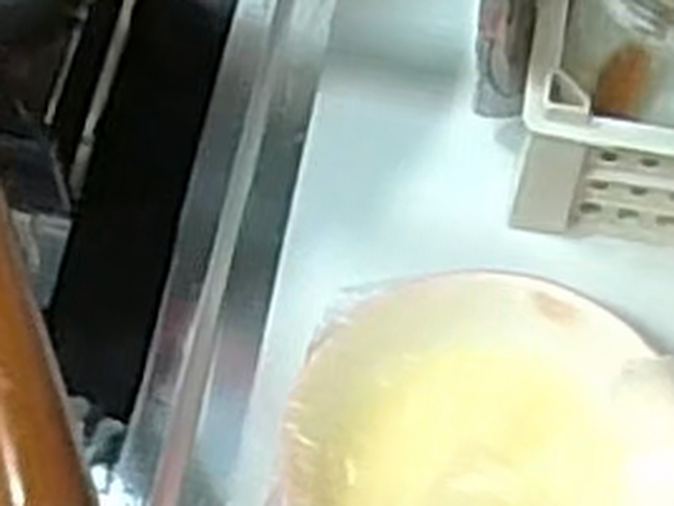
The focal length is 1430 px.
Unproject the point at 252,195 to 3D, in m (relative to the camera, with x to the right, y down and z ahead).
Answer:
(-0.036, -0.025, 0.635)

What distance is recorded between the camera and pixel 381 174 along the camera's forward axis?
0.654 metres

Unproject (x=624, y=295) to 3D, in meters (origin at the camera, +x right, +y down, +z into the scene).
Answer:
(0.129, 0.019, 0.630)

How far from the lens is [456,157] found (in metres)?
0.661

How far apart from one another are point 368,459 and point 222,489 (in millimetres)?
80

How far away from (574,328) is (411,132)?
157 millimetres

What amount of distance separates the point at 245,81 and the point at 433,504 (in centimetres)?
24.0

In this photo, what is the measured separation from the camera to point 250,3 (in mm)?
681

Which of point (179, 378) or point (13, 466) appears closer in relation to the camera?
point (13, 466)

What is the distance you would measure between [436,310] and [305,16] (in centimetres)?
20.2

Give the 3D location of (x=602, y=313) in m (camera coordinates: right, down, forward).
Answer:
(0.104, 0.024, 0.554)

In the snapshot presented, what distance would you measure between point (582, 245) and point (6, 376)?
12.66 inches

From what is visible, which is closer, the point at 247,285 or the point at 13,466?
the point at 13,466

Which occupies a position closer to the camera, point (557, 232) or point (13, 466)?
point (13, 466)

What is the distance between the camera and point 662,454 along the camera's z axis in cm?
50.6

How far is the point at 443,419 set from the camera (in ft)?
1.720

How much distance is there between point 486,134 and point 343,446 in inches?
8.17

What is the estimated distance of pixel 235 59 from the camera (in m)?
0.666

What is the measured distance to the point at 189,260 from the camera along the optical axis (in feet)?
2.021

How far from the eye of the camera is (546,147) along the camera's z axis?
58.5cm

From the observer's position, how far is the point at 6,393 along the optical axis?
1.296 ft
